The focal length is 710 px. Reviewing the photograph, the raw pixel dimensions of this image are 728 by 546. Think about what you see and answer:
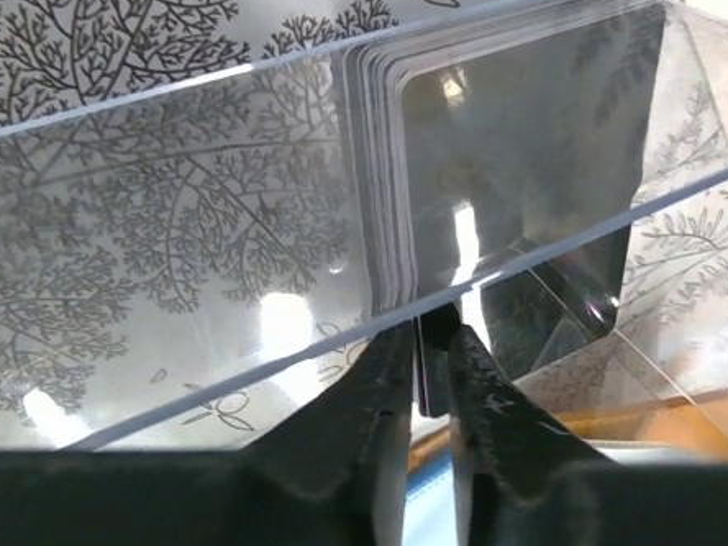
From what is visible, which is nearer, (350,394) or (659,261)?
(350,394)

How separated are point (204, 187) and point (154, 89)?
2.0 cm

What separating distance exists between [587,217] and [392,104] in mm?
41

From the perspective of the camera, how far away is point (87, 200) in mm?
118

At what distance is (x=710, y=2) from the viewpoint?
146 mm

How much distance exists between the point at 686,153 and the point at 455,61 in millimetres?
42

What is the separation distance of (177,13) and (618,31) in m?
0.074

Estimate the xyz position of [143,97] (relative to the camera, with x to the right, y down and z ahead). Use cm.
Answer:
(-3.3, -2.7, 11.0)

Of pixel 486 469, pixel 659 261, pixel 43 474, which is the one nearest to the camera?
pixel 43 474

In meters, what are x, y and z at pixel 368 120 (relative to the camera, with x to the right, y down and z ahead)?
(0.001, -0.025, 0.116)

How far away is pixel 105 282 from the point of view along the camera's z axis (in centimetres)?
12.8

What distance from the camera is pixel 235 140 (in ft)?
0.396

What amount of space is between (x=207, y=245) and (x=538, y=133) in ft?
0.208

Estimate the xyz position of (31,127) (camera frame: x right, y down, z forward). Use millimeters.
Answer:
(-48, -21, 107)

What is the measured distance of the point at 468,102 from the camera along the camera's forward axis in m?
0.109

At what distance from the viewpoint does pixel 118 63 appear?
107 mm

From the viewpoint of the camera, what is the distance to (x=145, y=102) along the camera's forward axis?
111mm

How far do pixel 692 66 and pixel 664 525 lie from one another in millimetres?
99

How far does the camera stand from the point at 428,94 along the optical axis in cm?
11.3

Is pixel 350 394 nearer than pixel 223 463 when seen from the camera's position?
No

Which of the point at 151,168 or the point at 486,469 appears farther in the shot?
the point at 151,168

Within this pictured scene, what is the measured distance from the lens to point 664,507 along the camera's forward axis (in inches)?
1.23

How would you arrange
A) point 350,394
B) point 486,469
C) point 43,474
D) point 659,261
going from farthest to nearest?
point 659,261 > point 350,394 > point 486,469 > point 43,474
